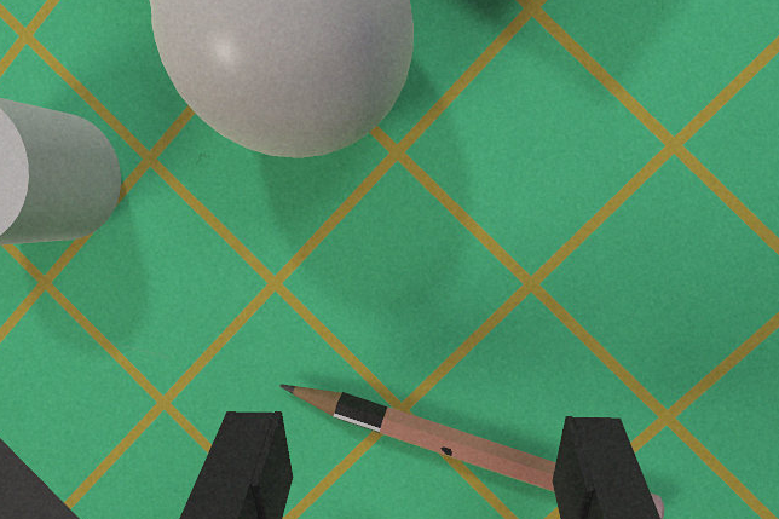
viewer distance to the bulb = 0.087 m
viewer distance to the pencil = 0.132 m
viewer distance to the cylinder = 0.115 m
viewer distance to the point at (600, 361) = 0.133 m
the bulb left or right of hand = left
